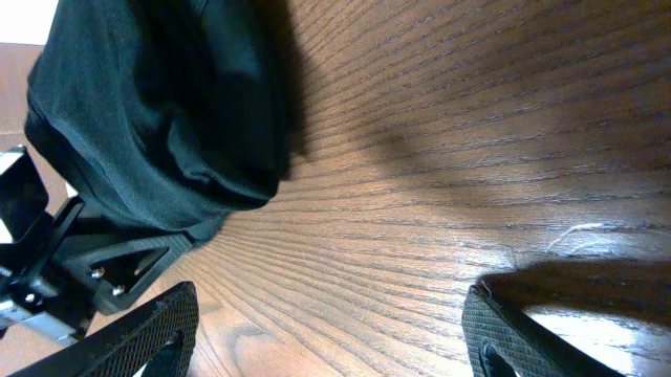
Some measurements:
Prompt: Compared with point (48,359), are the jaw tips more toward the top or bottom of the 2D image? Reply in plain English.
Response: The jaw tips are closer to the top edge than point (48,359).

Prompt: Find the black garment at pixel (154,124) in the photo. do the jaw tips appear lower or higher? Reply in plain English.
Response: In the photo, the jaw tips appear lower than the black garment at pixel (154,124).

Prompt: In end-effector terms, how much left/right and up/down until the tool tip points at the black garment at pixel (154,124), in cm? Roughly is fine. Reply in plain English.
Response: Centering the claw on the black garment at pixel (154,124) means moving it 7 centimetres to the left and 4 centimetres up.

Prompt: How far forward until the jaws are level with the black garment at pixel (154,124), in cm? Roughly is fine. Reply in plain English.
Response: Only counting the approach direction, the black garment at pixel (154,124) is forward of the fingertip plane by 6 centimetres.

